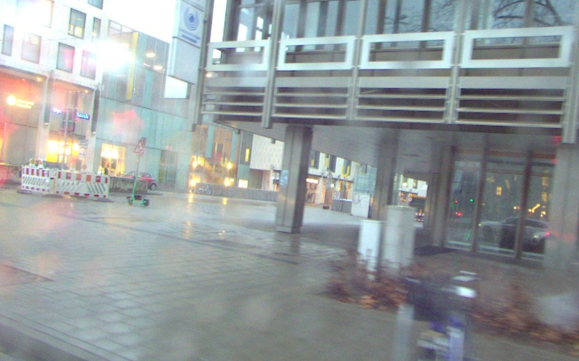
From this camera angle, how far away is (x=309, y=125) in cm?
1515

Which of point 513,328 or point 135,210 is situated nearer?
point 513,328

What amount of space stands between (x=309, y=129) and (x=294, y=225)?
2.82 m

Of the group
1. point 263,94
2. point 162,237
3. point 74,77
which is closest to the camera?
point 162,237

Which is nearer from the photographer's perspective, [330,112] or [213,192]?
[330,112]

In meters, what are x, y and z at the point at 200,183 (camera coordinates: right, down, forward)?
(-10.53, 0.37, 64.08)

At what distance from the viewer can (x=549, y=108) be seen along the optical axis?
38.9 ft

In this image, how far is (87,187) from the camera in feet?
72.4

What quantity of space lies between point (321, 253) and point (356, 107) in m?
3.64

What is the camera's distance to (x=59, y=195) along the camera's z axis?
2126 centimetres

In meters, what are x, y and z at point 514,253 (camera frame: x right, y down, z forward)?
(6.43, 2.01, 14.78)

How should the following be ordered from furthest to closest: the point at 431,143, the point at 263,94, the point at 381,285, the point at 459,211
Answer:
the point at 459,211 → the point at 431,143 → the point at 263,94 → the point at 381,285

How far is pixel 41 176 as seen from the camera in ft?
70.5

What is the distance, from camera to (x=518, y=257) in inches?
579

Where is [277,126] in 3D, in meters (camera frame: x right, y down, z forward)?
(-0.35, -1.59, 16.28)

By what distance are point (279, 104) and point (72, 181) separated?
35.7ft

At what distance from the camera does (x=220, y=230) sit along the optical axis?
1484cm

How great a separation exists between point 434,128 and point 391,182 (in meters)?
9.15

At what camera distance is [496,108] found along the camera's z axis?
481 inches

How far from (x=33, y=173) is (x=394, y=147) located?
14393 millimetres

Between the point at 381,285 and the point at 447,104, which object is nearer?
the point at 381,285

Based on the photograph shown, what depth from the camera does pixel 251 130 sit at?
60.0 ft

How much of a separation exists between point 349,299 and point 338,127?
318 inches
